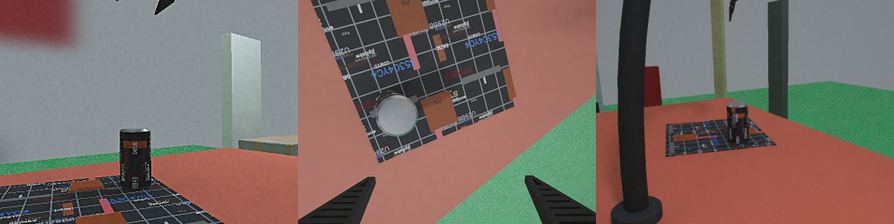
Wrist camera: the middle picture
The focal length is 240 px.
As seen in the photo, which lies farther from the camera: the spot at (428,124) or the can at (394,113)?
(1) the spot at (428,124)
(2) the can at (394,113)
(1) the spot at (428,124)
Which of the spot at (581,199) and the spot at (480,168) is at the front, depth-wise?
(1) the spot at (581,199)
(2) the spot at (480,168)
(2) the spot at (480,168)
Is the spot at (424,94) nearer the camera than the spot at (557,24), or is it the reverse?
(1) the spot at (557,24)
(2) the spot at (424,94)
(2) the spot at (424,94)
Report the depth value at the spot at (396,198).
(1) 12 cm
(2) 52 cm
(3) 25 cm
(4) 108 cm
(2) 52 cm
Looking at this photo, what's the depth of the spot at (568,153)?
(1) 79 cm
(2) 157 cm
(2) 157 cm
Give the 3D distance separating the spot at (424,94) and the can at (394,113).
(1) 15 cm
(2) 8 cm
(1) 15 cm
